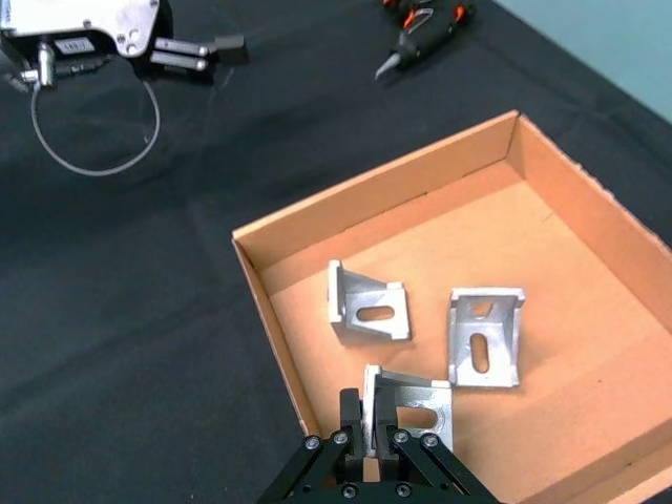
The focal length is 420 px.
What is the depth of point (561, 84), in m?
0.328
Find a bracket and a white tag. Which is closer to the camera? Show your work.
Bracket: at (484, 312), depth ≈ 22.5 cm
White tag: at (68, 46), depth ≈ 26.2 cm
Depths: 22.5 < 26.2
Answer: bracket
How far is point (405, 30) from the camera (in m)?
0.354
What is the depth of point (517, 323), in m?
0.210
